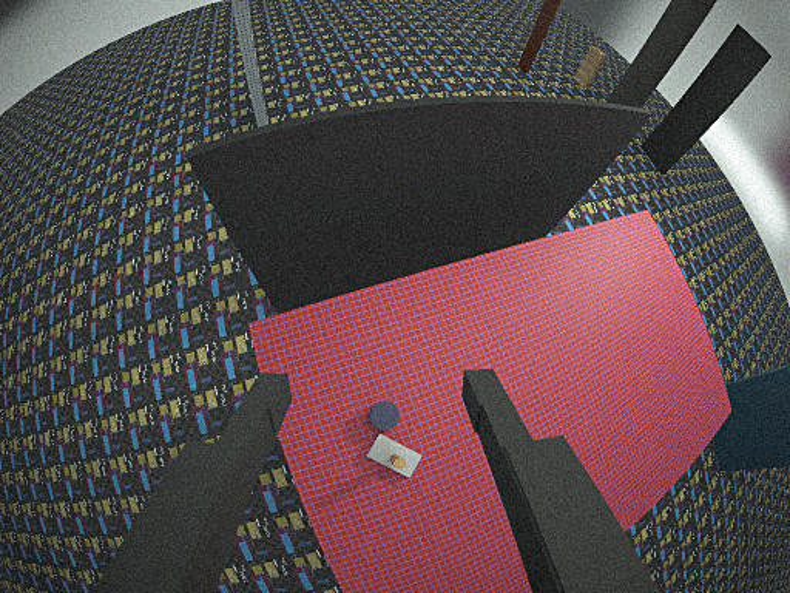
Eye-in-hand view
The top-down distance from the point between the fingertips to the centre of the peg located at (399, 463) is 4.0 in.
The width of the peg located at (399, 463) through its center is 0.7 in.
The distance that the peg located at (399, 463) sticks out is 2.2 in.
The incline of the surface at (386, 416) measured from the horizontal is 0 degrees.
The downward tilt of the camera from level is 68 degrees.
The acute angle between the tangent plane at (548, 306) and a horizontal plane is 0 degrees.
